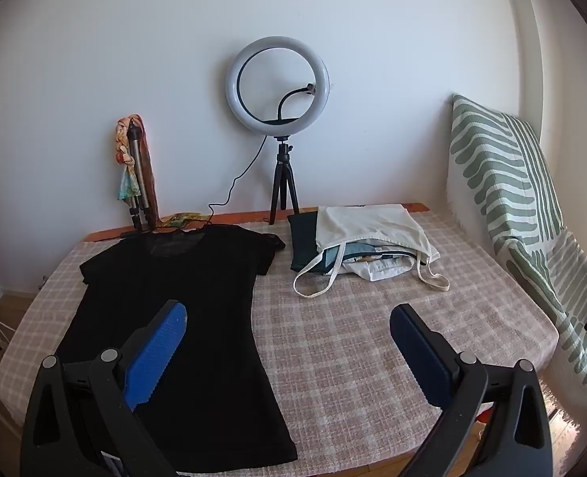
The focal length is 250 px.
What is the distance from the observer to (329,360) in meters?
0.299

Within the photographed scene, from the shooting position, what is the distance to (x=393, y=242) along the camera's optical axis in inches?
17.83

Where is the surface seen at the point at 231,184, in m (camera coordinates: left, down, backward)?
(0.171, -0.151, -0.659)

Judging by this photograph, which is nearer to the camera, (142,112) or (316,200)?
(142,112)

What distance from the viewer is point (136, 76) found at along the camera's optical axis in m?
0.444

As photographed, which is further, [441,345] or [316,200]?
[316,200]

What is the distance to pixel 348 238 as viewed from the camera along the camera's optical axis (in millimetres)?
453

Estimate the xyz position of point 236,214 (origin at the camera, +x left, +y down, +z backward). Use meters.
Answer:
(0.163, -0.068, -0.691)

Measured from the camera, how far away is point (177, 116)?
532mm

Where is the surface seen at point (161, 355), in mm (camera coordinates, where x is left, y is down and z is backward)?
(51, 46, -78)

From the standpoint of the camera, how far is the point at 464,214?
0.624m

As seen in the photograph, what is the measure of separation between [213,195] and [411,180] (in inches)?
24.73

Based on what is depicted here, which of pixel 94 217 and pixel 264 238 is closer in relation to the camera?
pixel 264 238

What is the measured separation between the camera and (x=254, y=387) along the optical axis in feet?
0.845

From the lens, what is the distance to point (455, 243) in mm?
543

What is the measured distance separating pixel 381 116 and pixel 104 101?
2.615 ft

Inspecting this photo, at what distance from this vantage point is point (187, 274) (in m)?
0.448

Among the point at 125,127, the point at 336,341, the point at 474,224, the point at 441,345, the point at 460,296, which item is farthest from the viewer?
the point at 474,224

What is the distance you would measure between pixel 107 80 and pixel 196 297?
0.635 meters

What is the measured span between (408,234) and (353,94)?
15.98 inches

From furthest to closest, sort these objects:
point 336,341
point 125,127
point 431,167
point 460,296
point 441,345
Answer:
1. point 431,167
2. point 125,127
3. point 460,296
4. point 336,341
5. point 441,345

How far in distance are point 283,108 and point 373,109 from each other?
258 mm

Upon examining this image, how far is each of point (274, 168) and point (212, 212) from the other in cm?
22.2
